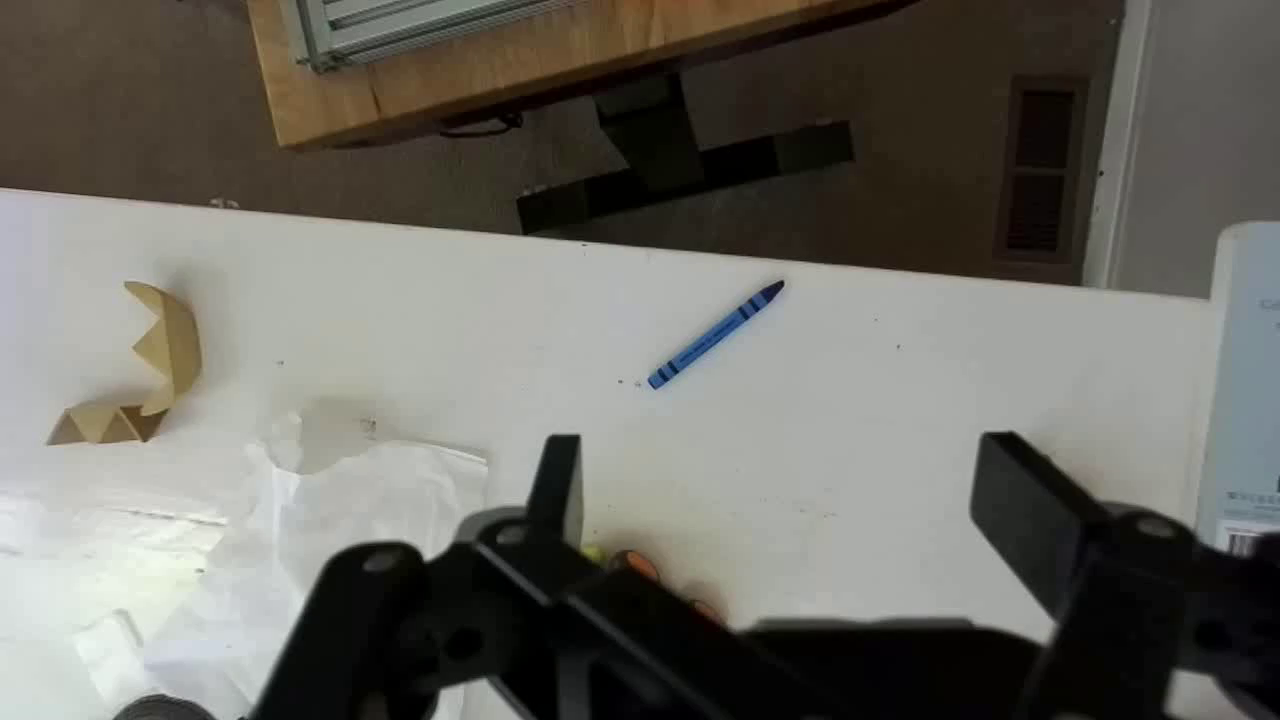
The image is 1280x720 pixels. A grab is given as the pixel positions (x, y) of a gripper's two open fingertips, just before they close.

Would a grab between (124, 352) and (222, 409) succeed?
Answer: Yes

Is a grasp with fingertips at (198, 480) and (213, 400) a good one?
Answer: No

